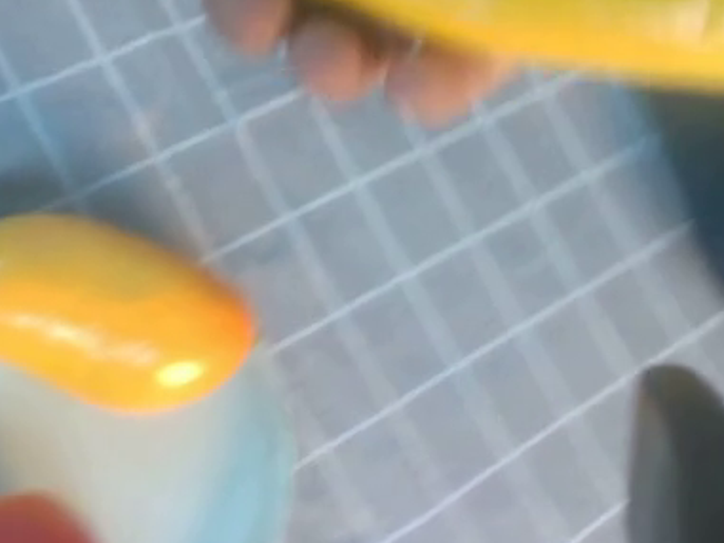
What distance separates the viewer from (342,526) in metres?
0.471

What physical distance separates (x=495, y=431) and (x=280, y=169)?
14.9 cm

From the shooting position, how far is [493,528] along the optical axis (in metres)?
0.494

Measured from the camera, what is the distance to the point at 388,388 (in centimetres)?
49.3

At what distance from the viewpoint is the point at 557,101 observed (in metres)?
0.555

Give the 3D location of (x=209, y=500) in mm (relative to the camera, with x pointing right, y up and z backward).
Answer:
(-59, -89, -446)

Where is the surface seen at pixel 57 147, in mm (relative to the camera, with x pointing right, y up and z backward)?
(-122, 50, -457)

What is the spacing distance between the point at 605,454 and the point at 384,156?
0.167 meters

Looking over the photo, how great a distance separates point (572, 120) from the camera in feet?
1.825

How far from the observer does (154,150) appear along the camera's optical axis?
47.2 centimetres

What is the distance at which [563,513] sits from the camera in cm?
50.7

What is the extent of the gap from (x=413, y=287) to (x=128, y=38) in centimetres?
16.4

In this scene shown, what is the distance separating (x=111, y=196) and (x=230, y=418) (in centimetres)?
10.2

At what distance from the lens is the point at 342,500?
47.4cm

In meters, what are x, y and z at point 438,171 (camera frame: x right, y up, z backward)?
(0.035, 0.046, -0.524)

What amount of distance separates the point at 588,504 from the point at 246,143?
21.9 centimetres

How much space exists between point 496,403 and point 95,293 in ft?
0.648

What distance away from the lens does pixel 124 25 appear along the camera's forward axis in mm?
480
